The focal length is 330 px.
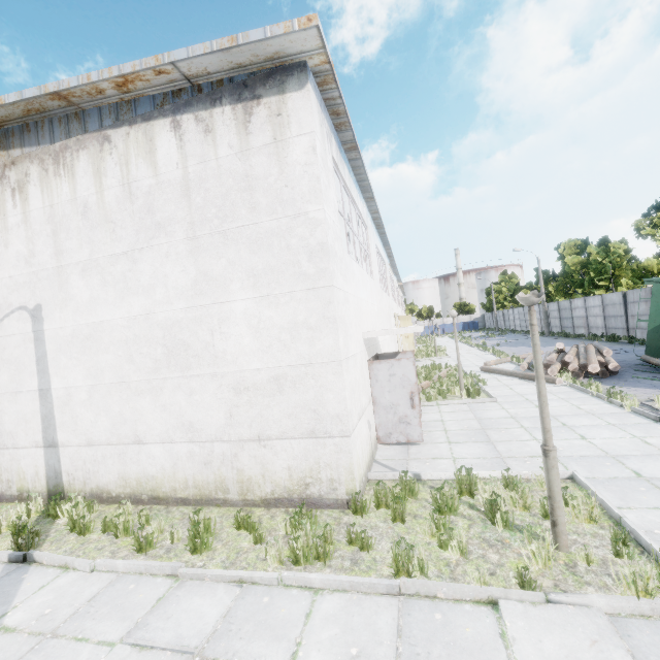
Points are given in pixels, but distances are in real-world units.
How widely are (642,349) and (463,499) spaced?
21969 millimetres

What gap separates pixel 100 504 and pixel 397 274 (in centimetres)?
2843

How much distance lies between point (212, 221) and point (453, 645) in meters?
6.96

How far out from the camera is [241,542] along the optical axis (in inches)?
205

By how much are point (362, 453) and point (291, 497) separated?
1.60 meters

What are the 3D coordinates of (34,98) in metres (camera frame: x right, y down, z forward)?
(-6.03, -4.72, 6.73)

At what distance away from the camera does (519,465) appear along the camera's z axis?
671 cm

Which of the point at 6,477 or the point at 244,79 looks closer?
the point at 244,79

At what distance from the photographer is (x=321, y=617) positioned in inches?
144

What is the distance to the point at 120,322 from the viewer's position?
22.9 ft

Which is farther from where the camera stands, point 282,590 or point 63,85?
point 63,85

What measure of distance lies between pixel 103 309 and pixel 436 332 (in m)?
69.9

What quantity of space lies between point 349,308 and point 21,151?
27.4 feet

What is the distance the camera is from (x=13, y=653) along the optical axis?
3.66m

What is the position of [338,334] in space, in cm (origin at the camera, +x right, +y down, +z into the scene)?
(15, 8, 582)

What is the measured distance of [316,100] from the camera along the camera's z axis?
6.26 meters

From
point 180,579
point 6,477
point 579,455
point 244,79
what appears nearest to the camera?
point 180,579

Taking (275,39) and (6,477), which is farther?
(6,477)

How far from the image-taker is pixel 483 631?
3.27 metres

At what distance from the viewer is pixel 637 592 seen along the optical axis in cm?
322

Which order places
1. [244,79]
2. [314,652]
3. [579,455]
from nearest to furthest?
[314,652] → [244,79] → [579,455]

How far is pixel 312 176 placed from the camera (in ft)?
19.2

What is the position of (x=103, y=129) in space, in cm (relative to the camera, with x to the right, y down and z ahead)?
(-479, -425, 698)
